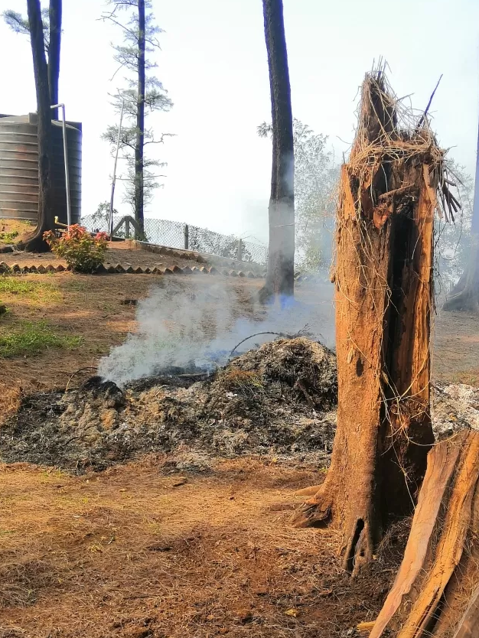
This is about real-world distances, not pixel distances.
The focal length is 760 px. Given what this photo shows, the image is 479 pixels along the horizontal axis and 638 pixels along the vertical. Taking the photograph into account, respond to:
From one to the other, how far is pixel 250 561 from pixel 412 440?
1.03m

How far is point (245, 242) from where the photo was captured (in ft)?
81.2

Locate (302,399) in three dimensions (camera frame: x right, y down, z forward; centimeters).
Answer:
(57, 73, 678)

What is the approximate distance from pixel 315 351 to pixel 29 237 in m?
10.8

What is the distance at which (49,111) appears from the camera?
1635 cm

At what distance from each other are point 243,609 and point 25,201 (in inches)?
714

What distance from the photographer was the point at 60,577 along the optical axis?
3.64 metres

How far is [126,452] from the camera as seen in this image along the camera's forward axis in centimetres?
583

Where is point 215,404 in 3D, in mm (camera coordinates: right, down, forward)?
(-204, 733, 6423)

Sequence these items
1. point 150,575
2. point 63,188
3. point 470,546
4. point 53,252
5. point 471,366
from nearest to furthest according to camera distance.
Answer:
point 470,546, point 150,575, point 471,366, point 53,252, point 63,188

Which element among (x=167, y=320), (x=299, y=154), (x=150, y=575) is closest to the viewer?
(x=150, y=575)

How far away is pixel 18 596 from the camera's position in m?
3.45

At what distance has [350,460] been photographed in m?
3.94

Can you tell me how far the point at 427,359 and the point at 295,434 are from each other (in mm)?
2464

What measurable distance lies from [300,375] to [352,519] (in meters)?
3.21

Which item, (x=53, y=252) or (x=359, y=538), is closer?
(x=359, y=538)

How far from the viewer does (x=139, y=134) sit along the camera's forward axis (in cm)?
2236

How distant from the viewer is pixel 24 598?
343 centimetres

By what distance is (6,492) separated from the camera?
4.92m

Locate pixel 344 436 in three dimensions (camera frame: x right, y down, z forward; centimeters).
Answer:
(56, 63, 399)

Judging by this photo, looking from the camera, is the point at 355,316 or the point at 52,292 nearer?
the point at 355,316

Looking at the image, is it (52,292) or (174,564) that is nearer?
(174,564)

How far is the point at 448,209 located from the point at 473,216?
31.9 ft
